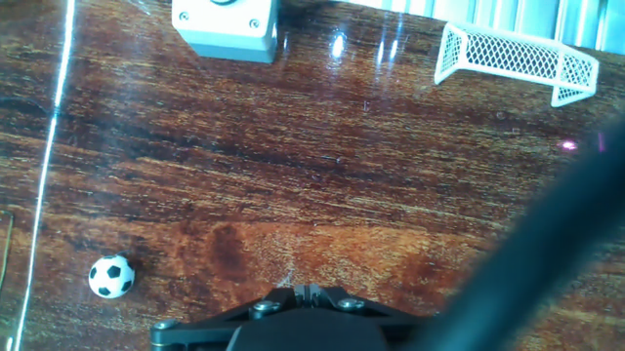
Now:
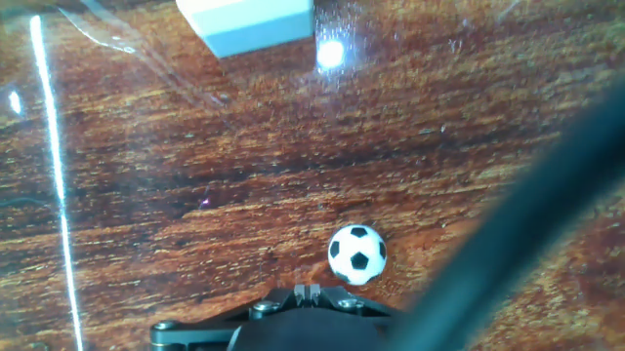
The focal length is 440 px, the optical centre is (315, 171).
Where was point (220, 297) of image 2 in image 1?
[144, 222]
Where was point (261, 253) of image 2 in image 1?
[183, 202]
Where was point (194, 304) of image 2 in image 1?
[125, 221]
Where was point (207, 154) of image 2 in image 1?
[168, 120]
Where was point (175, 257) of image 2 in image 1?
[122, 185]
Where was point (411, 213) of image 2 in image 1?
[296, 209]
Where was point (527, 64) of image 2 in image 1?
[411, 136]
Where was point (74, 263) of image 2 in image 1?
[50, 165]
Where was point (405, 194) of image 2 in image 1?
[297, 195]
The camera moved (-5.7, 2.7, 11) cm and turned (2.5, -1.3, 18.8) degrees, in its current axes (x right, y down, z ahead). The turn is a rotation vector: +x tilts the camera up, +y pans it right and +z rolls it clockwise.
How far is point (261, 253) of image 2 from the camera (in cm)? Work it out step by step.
Match in image 1: (183, 202)
Lens distortion: small
Corrected for the turn = (183, 202) rotated by (-2.5, 1.3, -18.8) degrees = (213, 260)
Disparity in x = 213 - 261 = -48 px
Pixels from centre = 213 - 315 = -102 px
Depth = (focal length * move right - pixels from centre * move ahead) / disparity = (440 * (-5.7) - (-102) * 11) / (-48) = (-2508 - (-1122)) / (-48) = -1386 / (-48) = 28.9 cm
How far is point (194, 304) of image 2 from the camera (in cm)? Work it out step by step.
Match in image 1: (125, 221)
Lens distortion: small
Corrected for the turn = (125, 221) rotated by (-2.5, 1.3, -18.8) degrees = (164, 297)
Disparity in x = 164 - 194 = -30 px
Pixels from centre = 164 - 315 = -151 px
Depth = (focal length * move right - pixels from centre * move ahead) / disparity = (440 * (-5.7) - (-151) * 11) / (-30) = (-2508 - (-1661)) / (-30) = -847 / (-30) = 28.2 cm
